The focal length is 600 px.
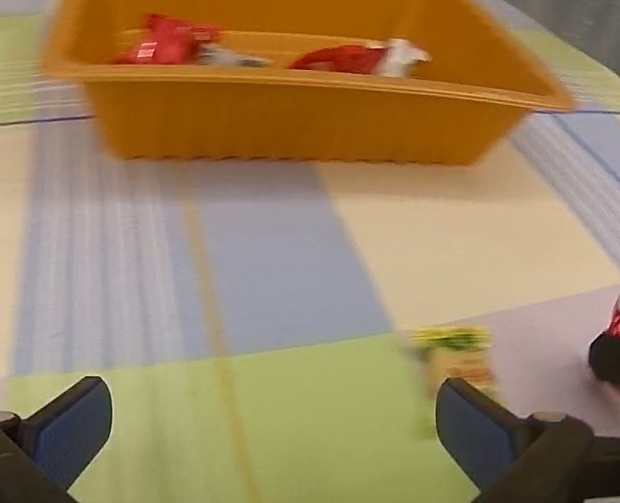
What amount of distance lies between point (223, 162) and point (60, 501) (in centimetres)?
24.9

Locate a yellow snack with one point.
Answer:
(454,366)

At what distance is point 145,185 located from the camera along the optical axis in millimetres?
280

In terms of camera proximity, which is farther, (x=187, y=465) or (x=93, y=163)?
(x=93, y=163)

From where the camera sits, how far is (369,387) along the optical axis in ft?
0.703

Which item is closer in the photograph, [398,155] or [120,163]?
[120,163]

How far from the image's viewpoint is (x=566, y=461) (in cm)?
8.1

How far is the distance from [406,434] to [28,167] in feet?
0.719

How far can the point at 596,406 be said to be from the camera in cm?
22.2

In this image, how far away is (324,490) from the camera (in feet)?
0.588

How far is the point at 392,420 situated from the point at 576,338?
0.349ft

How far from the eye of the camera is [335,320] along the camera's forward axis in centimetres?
23.7

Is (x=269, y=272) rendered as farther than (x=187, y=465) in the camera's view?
Yes

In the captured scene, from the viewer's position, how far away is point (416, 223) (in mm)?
293

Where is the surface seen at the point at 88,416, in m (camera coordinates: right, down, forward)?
(-0.047, 0.036, 0.118)

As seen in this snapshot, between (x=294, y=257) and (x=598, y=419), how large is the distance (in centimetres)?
14.9

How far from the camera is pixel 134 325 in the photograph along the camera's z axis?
0.216 meters

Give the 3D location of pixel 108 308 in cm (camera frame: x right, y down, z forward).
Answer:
(-7.7, 2.2, 21.9)
